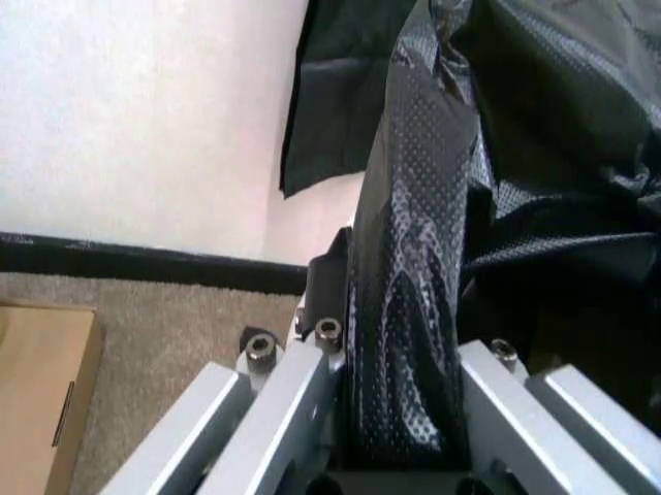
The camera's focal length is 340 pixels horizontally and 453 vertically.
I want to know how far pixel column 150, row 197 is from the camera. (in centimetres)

40.8 centimetres

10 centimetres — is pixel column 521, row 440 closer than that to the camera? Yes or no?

Yes

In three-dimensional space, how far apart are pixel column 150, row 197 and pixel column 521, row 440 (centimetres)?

43.5 centimetres

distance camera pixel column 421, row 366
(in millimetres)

79 millimetres

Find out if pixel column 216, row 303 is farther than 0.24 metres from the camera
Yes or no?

Yes

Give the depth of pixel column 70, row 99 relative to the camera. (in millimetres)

326 millimetres

